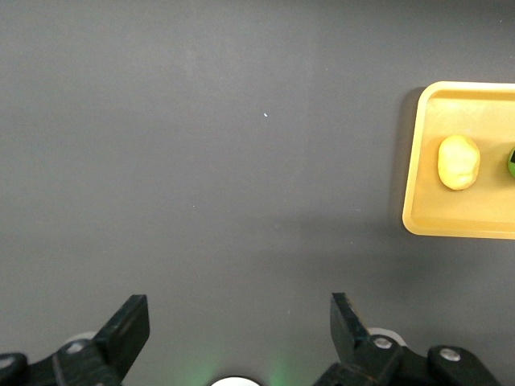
Question: With the gripper at the image centre, which of its sides is more likely to bump the orange-yellow tray near x=475, y=110, right or left?
Answer: right

Question: If this photo were flipped left-to-right, on which side would the potato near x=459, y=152 appear, right or left?
Answer: left

Question: Splitting the image down the middle, would the left piece hold more or less of the potato than the right piece?
Answer: less

